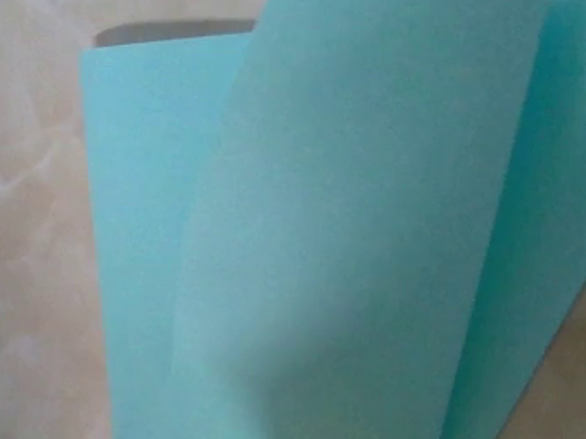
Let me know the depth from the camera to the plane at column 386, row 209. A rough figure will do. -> About 8 cm from the camera.
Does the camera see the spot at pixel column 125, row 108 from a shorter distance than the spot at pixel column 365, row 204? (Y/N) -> N
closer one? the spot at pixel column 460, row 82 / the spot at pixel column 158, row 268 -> It's the spot at pixel column 460, row 82.
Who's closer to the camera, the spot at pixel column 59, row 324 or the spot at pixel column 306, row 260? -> Going with the spot at pixel column 306, row 260.
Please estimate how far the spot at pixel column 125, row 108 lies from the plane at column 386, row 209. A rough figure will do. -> Looks like 5 cm.
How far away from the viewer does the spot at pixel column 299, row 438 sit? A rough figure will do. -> Approximately 9 cm.
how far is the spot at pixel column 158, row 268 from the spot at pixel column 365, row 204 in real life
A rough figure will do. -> roughly 4 cm
